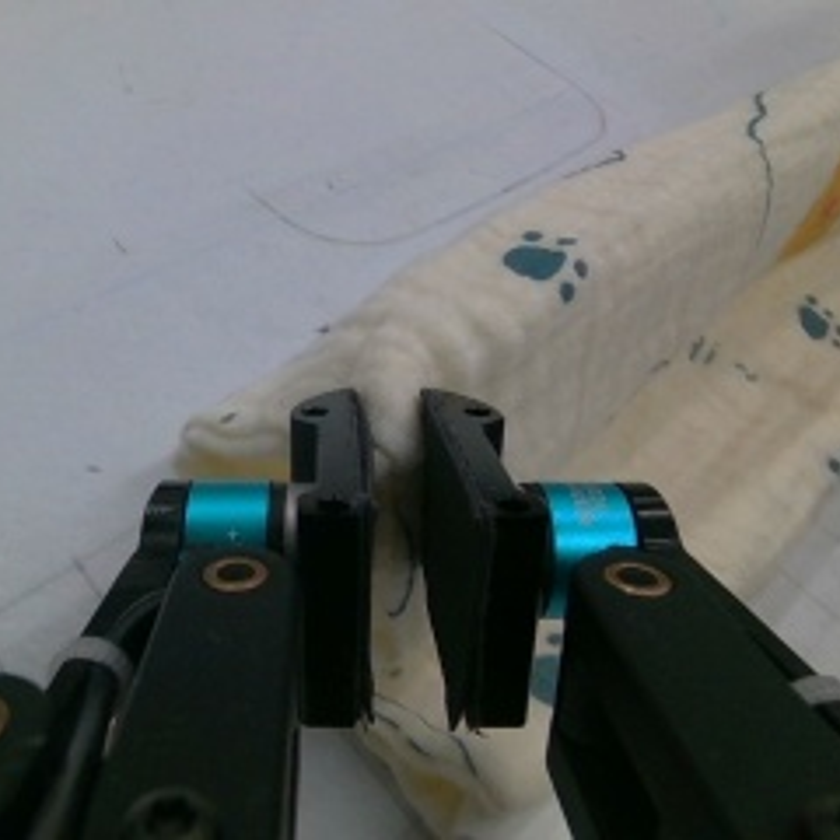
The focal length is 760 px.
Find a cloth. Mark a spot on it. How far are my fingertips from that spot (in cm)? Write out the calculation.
Where the fingertips would meet: pixel (380, 470), depth: about 11.4 cm
Cloth: pixel (705, 313), depth: about 18.8 cm
Ahead = object depth - fingertip depth = 18.8 - 11.4 = 7.4 cm
Right of the fingertips: about 8.7 cm
Down from the fingertips: about -3.4 cm
Distance = sqrt(ahead^2 + right^2 + down^2) = sqrt(7.4^2 + 8.7^2 + (-3.4)^2) = 11.9 cm
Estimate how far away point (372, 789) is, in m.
0.122
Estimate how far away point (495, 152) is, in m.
0.245
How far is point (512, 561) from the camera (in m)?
0.076
